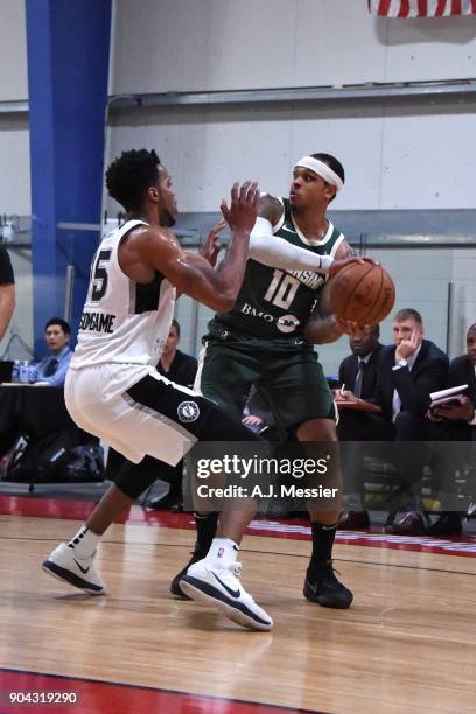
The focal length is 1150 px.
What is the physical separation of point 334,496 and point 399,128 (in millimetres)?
8024

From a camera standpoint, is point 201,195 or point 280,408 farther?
point 201,195

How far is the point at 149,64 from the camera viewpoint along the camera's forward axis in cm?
1378

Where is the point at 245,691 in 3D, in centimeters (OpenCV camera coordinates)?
(2, 95, 327)

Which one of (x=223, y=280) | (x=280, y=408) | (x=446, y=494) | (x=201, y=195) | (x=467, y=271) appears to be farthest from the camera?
(x=201, y=195)

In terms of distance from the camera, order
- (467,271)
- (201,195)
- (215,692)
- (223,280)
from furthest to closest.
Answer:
(201,195)
(467,271)
(223,280)
(215,692)

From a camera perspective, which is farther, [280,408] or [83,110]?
[83,110]

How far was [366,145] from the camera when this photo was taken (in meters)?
12.6

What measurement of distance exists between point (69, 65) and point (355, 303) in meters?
9.61

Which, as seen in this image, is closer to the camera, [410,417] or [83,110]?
[410,417]

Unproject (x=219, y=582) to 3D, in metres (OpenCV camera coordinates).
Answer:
(-0.07, 0.83, 4.23)

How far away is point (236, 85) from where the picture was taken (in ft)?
43.7

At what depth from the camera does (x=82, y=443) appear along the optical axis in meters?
10.2

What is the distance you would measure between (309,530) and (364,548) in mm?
977

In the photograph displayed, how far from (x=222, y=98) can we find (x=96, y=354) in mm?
9320

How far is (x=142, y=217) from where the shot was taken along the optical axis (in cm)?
472

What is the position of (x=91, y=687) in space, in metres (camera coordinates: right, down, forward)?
(-0.41, 0.92, 3.18)

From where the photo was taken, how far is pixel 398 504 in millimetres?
8680

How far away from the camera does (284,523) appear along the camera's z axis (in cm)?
870

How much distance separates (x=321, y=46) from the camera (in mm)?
12883

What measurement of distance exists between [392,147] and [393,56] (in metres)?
1.00

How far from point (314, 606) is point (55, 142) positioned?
9656 millimetres

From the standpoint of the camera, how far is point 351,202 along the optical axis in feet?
41.3
